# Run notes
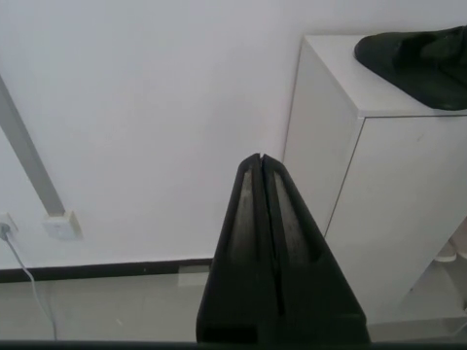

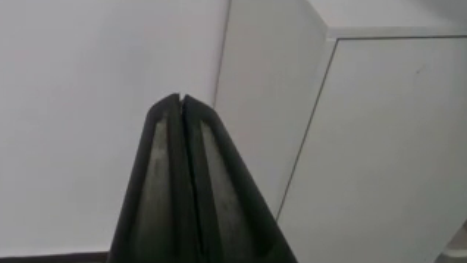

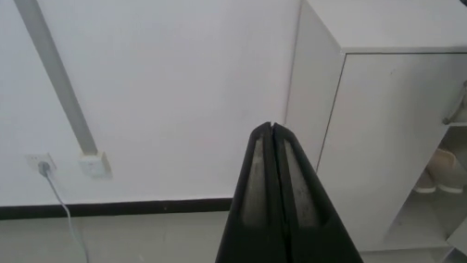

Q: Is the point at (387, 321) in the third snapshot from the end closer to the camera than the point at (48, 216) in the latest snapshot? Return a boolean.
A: true
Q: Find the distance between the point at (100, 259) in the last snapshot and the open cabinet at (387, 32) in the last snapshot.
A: roughly 118.3 centimeters
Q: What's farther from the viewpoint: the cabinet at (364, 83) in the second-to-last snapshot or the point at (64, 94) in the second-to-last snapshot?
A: the point at (64, 94) in the second-to-last snapshot
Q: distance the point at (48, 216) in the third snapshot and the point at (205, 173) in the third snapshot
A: roughly 68.3 centimeters
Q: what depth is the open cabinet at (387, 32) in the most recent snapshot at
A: roughly 54.8 centimeters
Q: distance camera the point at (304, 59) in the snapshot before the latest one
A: roughly 48.9 centimeters
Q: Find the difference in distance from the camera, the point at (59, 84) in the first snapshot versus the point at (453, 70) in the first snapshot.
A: roughly 21.3 centimeters
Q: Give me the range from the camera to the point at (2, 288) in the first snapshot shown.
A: roughly 113.6 centimeters
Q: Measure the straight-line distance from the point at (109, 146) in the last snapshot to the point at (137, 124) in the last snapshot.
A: roughly 14.2 centimeters
